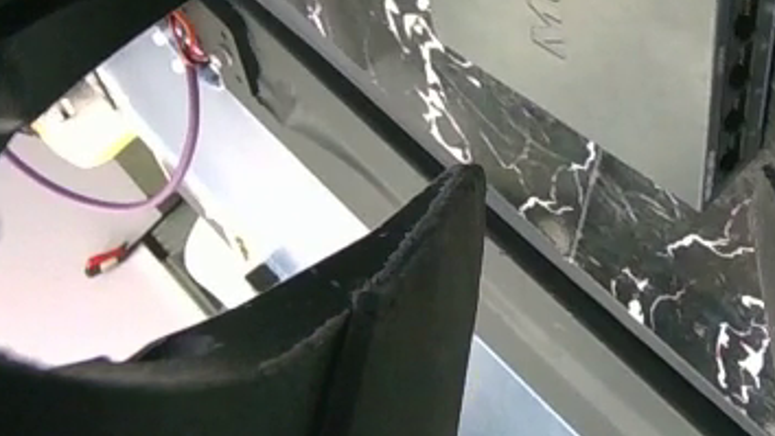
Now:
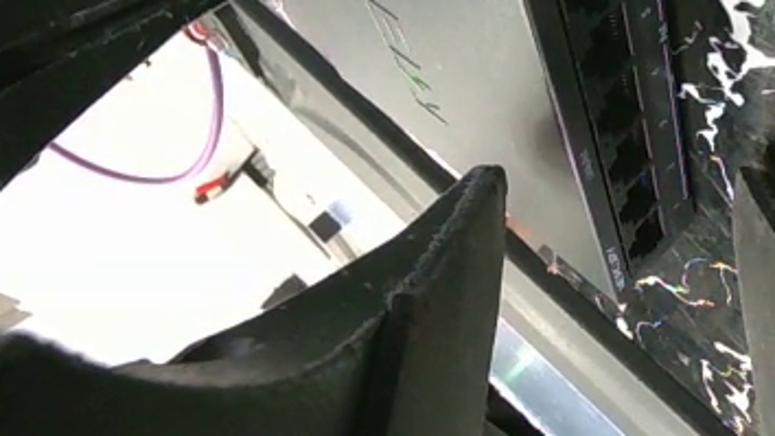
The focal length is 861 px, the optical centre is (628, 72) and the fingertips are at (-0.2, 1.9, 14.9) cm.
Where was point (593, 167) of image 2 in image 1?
[723, 64]
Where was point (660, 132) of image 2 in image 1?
[760, 54]
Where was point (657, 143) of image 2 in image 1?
[757, 64]
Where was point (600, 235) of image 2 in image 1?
[709, 134]
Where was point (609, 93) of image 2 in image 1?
out of view
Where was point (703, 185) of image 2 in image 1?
out of view
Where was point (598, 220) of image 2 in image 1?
[712, 118]
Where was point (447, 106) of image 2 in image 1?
[573, 39]
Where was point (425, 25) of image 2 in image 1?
out of view
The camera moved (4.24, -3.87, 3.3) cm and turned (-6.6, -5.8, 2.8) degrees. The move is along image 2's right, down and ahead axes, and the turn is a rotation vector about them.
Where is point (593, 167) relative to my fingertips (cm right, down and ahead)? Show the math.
In image 1: (723, 64)
Lens distortion: small
With the camera's turn undone = (723, 64) rotated by (6.6, 5.8, -2.8) degrees = (811, -44)
Disparity in x = 811 - 593 = 218 px
Pixels from centre = 811 - 628 = 183 px
Depth = (focal length * move right - pixels from centre * move ahead) / disparity = (861 * 4.24 - 183 * 3.3) / 218 = (3650.64 - 603.9) / 218 = 3046.74 / 218 = 14.0 cm
Right of the camera = (x - centre x) * depth / focal length = (593 - 628) * 14.0 / 861 = -0.6 cm
Down from the camera = (y - centre y) * depth / focal length = (167 - 72) * 14.0 / 861 = 1.5 cm
From the fingertips = (right, down, depth) - fingertips = (-0.6, 1.5, 14.0) - (-0.2, 1.9, 14.9) = (-0.4, -0.4, -0.9) cm
Between the fingers? yes
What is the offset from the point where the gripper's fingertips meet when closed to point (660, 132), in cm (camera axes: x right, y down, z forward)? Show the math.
In image 1: (760, 54)
Lens distortion: small
With the camera's turn undone = (760, 54) rotated by (6.6, 5.8, -2.8) degrees = (849, -56)
Disparity in x = 849 - 660 = 189 px
Pixels from centre = 849 - 628 = 221 px
Depth = (focal length * move right - pixels from centre * move ahead) / disparity = (861 * 4.24 - 221 * 3.3) / 189 = (3650.64 - 729.3) / 189 = 2921.34 / 189 = 15.5 cm
Right of the camera = (x - centre x) * depth / focal length = (660 - 628) * 15.5 / 861 = 0.6 cm
Down from the camera = (y - centre y) * depth / focal length = (132 - 72) * 15.5 / 861 = 1.1 cm
From the fingertips = (right, down, depth) - fingertips = (0.6, 1.1, 15.5) - (-0.2, 1.9, 14.9) = (0.8, -0.8, 0.6) cm
Between the fingers? maybe
